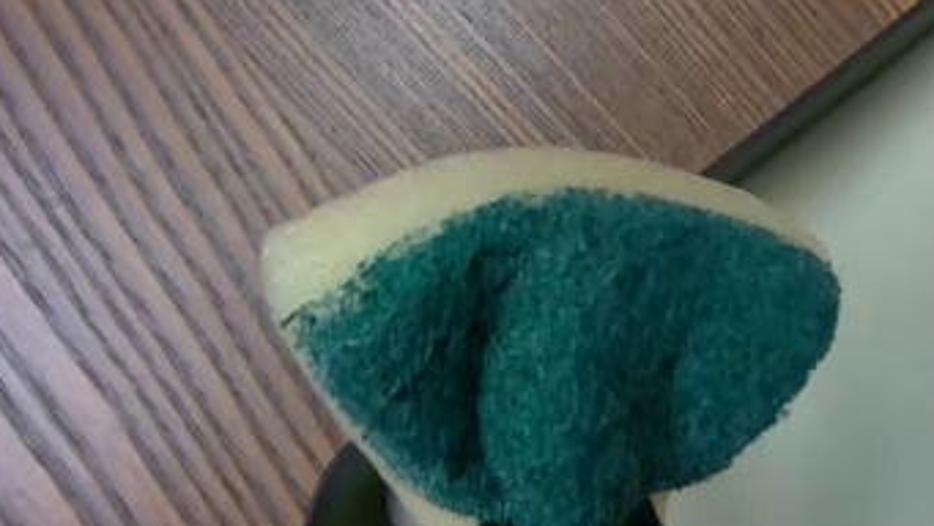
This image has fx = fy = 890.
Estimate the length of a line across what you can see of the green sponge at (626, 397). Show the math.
Actual size ≈ 4.3 cm
Edges: (453, 508), (828, 270)
Apparent size = √((828 − 453)² + (508 − 270)²) = 444 px
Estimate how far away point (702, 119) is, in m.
0.204
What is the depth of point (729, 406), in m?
0.085
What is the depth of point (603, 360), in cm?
8.0
